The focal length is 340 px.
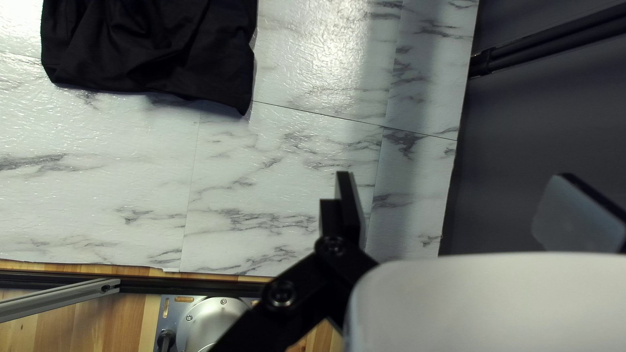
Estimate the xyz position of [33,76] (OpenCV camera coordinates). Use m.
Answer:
(-0.356, -0.134, 0.454)

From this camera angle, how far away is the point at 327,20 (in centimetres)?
55.9

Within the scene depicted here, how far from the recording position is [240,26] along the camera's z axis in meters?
0.498

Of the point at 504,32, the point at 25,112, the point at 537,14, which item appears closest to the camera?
the point at 25,112

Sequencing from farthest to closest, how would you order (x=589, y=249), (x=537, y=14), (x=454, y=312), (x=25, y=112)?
1. (x=537, y=14)
2. (x=25, y=112)
3. (x=589, y=249)
4. (x=454, y=312)

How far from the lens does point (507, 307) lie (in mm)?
67

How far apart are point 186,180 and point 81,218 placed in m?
0.149

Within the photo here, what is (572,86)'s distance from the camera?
1.586 ft

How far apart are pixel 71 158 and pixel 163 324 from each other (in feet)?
0.916

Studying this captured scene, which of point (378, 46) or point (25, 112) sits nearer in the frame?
point (25, 112)

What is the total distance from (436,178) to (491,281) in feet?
1.980

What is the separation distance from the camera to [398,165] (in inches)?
24.20

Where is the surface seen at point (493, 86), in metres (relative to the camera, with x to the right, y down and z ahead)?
(0.337, -0.162, 0.608)

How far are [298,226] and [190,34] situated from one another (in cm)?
33.2

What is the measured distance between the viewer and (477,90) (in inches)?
25.19

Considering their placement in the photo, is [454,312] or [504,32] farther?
[504,32]

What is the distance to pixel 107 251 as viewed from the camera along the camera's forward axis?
494 mm

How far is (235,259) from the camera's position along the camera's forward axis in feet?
1.794

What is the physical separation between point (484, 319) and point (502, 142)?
1.991 ft

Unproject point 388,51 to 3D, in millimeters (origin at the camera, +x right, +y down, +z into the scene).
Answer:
(148, -219, 593)

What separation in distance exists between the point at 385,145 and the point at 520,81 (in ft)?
0.774

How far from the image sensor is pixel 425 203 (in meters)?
0.637

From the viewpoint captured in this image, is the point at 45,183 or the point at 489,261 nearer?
the point at 489,261
